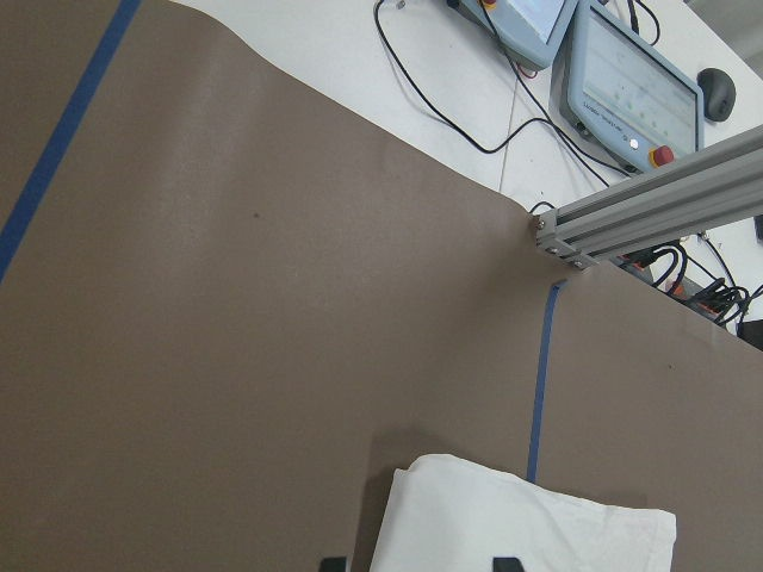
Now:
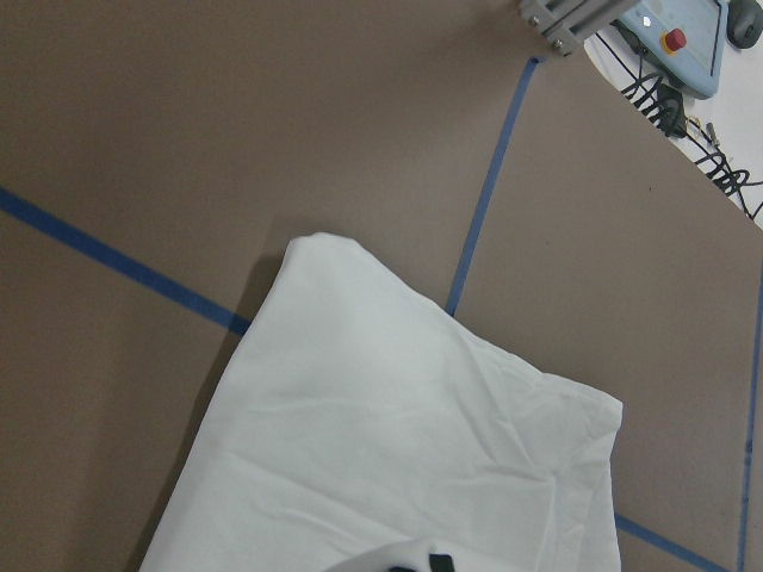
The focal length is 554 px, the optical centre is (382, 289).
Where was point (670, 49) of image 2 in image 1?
[658, 164]
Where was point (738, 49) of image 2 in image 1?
[714, 122]
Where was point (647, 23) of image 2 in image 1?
[635, 145]
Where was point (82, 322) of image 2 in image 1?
out of view
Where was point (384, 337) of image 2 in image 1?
out of view
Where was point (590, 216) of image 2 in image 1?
[628, 429]
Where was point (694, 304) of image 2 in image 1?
[726, 471]
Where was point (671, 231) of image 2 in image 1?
[697, 404]
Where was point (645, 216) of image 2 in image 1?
[673, 401]
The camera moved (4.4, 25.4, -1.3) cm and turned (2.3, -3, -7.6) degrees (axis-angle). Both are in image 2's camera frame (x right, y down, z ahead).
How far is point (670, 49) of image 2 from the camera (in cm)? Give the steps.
Same point in image 1: (658, 164)
Lens distortion: small
Corrected for the turn = (658, 164) rotated by (-2.3, 3, 7.6) degrees = (706, 224)
Parallax in y = 224 − 49 = 175 px
Pixels from centre = 224 − 289 = -65 px
Depth = (focal length × move down − pixels from centre × move ahead) ÷ parallax = (554 × 25.4 − (-65) × (-1.3)) ÷ 175 = (14071.6 − 84.5) ÷ 175 = 13987.1 ÷ 175 = 79.9 cm
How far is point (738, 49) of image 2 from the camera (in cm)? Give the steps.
Same point in image 1: (714, 122)
Lens distortion: small
Corrected for the turn = (714, 122) rotated by (-2.3, 3, 7.6) degrees = (770, 189)
Parallax in y = 189 − 49 = 140 px
Pixels from centre = 189 − 289 = -100 px
Depth = (focal length × move down − pixels from centre × move ahead) ÷ parallax = (554 × 25.4 − (-100) × (-1.3)) ÷ 140 = (14071.6 − 130) ÷ 140 = 13941.6 ÷ 140 = 99.6 cm
